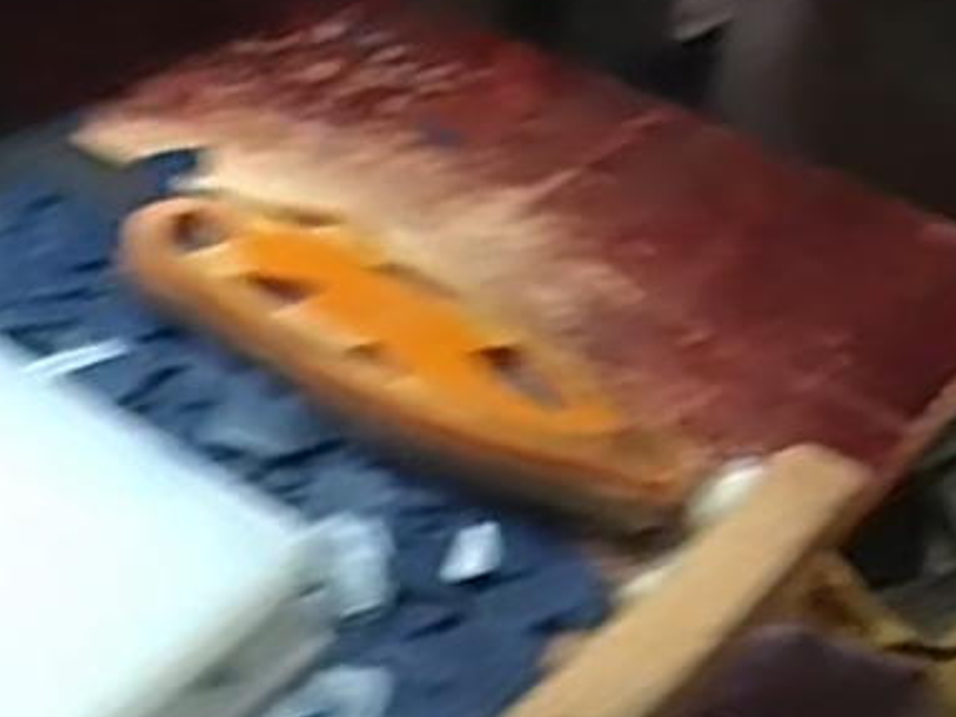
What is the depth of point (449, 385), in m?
0.696
